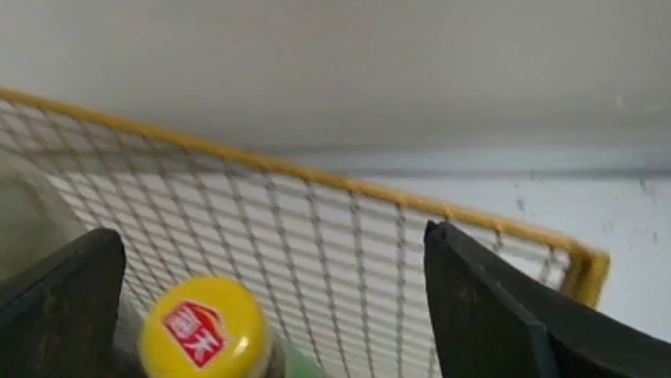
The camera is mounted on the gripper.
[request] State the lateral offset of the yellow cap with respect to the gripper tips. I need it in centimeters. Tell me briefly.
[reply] 2.0 centimeters left.
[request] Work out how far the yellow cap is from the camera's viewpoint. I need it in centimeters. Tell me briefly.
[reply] Looks like 17.9 centimeters.
